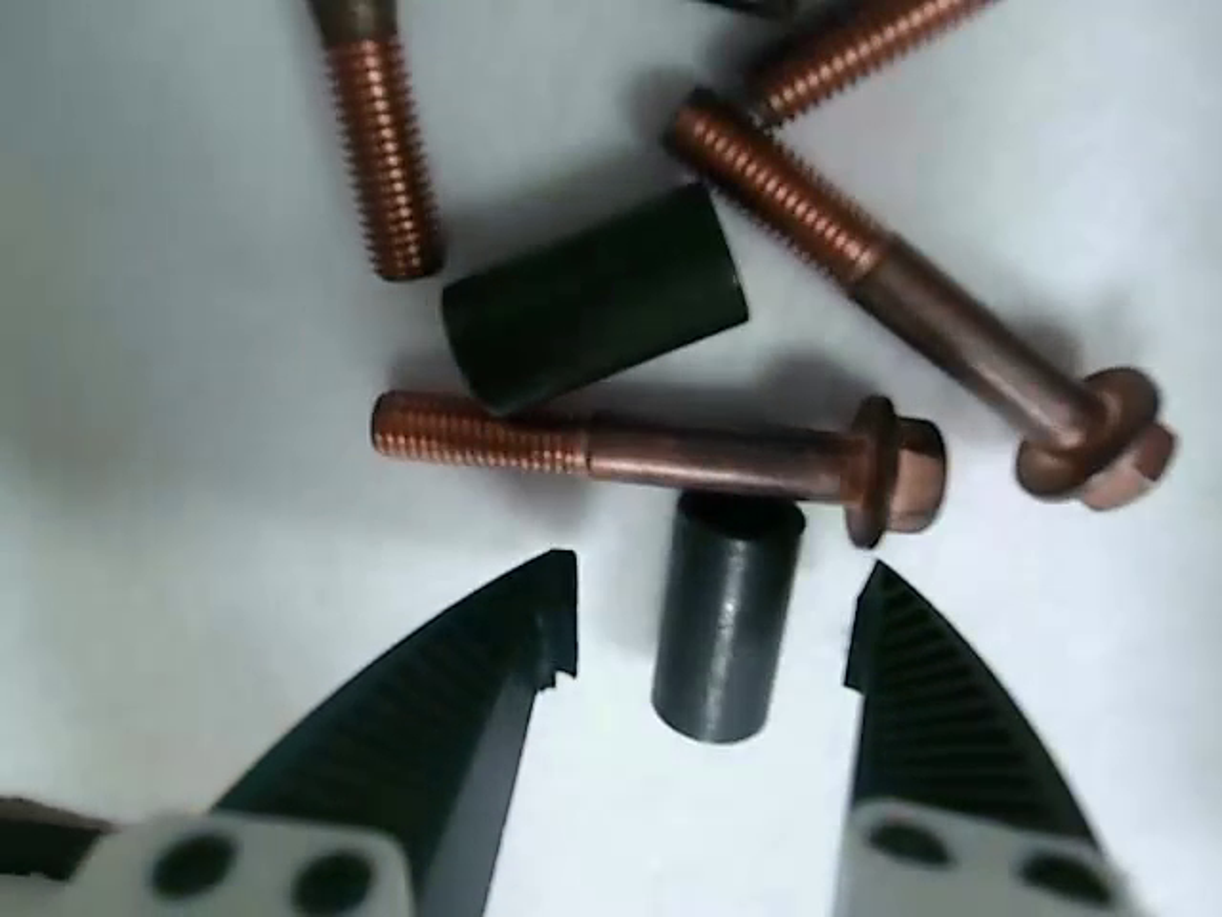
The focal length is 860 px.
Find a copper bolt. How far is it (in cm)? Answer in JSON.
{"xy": [650, 457], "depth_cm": 11.3}
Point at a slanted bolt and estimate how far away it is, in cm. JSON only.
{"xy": [898, 287], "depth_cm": 10.4}
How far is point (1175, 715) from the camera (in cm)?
14.8
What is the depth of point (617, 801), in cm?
15.1
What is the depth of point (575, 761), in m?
0.147
